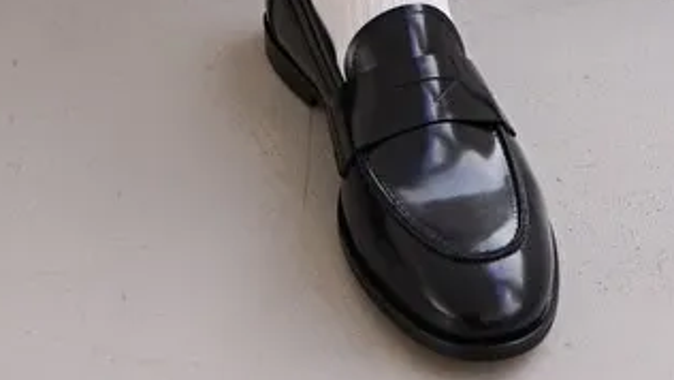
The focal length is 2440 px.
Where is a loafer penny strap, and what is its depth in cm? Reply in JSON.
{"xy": [414, 101], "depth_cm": 126.3}
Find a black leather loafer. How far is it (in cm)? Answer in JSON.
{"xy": [423, 176], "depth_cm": 124.0}
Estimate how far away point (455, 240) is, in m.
1.216
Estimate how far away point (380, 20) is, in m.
1.293
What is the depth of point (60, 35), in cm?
142.7
